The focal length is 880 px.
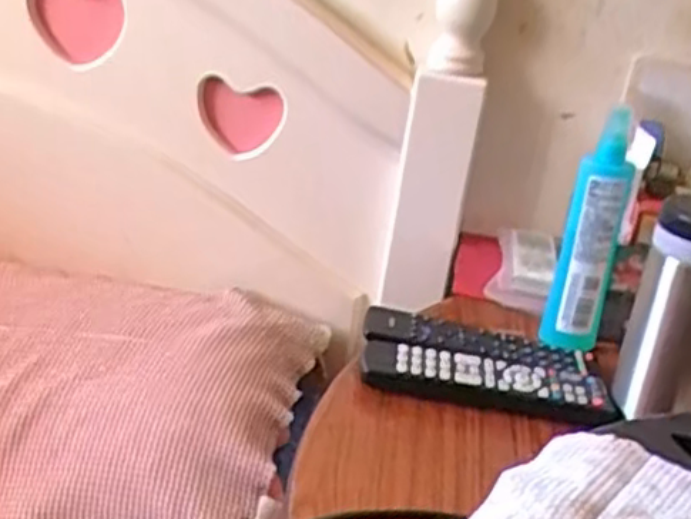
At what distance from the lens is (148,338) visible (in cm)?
84.1

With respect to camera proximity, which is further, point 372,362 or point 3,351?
point 3,351

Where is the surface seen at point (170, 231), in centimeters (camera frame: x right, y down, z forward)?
(-21.3, -3.4, 106.5)

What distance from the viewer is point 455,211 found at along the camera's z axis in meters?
0.933

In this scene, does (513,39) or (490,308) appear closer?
(490,308)

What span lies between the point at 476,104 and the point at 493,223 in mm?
151

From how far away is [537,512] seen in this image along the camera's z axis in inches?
15.37

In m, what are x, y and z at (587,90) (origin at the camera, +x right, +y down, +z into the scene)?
(0.240, -0.167, 0.877)

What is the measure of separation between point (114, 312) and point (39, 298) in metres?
0.076

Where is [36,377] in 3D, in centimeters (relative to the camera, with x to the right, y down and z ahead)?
(-28.4, 10.8, 80.4)

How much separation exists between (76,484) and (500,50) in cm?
57.6

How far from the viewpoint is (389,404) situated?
0.647m

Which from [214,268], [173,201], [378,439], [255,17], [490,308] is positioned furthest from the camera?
[214,268]

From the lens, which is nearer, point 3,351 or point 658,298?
point 658,298

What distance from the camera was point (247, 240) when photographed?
109.3 cm

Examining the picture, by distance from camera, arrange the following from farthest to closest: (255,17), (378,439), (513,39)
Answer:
(513,39) > (255,17) > (378,439)

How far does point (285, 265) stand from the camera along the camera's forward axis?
113.4 centimetres

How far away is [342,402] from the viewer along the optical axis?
25.21 inches

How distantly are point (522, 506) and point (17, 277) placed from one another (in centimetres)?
67.1

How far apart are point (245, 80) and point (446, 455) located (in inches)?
16.73

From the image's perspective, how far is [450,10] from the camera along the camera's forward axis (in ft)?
2.750

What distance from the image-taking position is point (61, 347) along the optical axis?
81.6 cm

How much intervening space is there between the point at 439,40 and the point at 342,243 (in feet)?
1.133
